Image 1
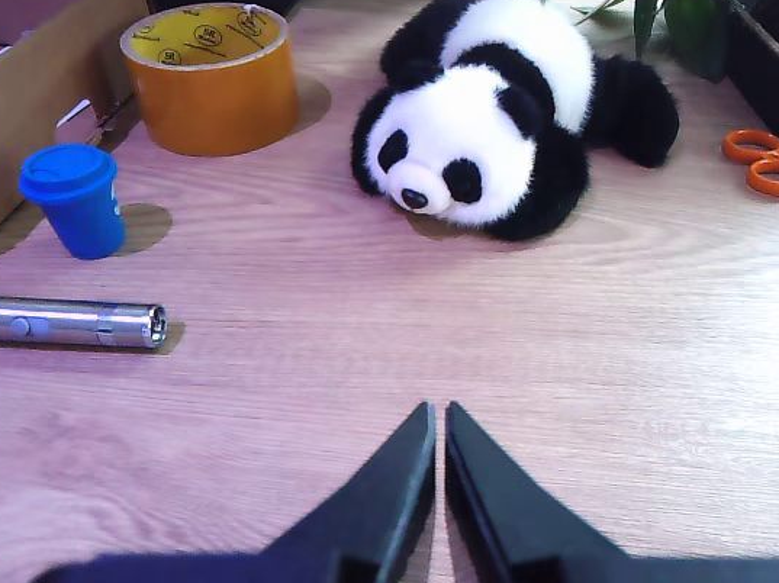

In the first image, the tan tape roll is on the left.
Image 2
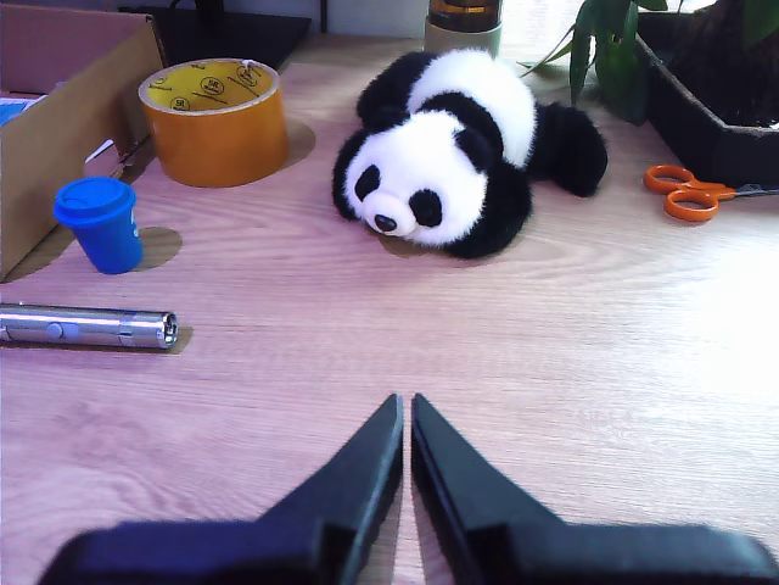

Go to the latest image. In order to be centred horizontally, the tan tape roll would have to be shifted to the right.
